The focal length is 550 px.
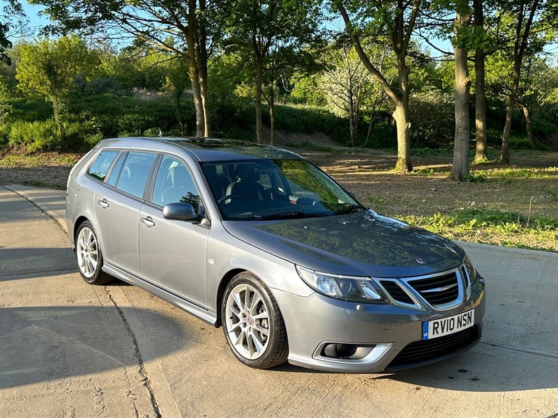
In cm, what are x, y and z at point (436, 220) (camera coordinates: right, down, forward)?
(266, 19, 929)

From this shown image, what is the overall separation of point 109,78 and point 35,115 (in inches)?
430

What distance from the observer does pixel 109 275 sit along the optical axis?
18.7 ft

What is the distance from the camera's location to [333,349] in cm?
348

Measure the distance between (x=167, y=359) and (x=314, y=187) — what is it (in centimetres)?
202

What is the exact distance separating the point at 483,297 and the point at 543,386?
69 centimetres

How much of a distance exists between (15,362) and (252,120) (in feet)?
115

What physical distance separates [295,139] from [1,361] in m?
37.2

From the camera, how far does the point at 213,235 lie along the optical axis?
13.6 feet

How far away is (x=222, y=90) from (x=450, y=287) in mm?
29564

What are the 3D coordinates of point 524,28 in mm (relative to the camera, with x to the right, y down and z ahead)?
(11426, -8435, 25688)

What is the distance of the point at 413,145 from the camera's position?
145 ft

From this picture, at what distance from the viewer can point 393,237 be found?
412 centimetres

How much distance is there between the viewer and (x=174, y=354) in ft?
13.5

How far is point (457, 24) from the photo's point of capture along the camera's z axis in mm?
15773

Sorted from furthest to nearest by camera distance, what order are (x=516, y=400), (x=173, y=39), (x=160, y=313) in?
1. (x=173, y=39)
2. (x=160, y=313)
3. (x=516, y=400)

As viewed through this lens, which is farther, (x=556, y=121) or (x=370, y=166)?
(x=556, y=121)

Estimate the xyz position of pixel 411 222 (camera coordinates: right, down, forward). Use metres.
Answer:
(2.16, 0.22, 9.02)

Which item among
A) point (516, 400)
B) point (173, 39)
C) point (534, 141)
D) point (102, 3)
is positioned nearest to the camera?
point (516, 400)

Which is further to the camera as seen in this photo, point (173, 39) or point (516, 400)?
point (173, 39)

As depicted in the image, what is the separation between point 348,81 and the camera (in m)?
42.0

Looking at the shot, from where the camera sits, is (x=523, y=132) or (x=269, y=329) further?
(x=523, y=132)

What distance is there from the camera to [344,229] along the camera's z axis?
13.8 ft
